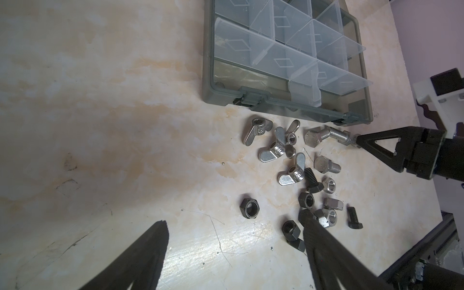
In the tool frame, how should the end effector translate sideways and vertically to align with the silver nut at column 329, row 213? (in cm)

15.0 centimeters to the right, 12.0 centimeters down

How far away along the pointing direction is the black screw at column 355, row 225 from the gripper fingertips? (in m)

0.121 meters

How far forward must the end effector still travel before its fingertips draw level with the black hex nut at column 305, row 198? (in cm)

11.0 centimeters

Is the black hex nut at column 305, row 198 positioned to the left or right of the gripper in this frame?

right

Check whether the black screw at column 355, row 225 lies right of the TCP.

yep

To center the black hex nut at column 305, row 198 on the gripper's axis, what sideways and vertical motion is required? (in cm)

10.5 centimeters to the right, 8.8 centimeters down

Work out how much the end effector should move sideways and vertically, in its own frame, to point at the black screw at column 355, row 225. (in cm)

20.8 centimeters to the right, 15.6 centimeters down

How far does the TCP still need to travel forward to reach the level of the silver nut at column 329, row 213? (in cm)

11.4 centimeters

